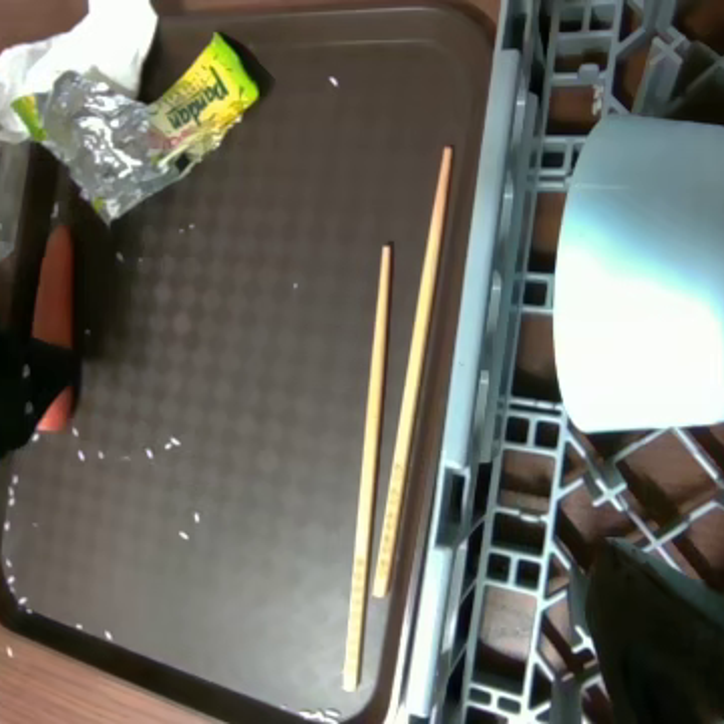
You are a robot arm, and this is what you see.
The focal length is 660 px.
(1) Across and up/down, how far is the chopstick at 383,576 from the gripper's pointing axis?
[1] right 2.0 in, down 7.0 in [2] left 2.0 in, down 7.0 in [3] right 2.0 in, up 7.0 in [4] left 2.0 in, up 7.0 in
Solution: [1] right 2.0 in, down 7.0 in
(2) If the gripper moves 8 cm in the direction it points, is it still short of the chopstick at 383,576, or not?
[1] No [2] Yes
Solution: [2] Yes
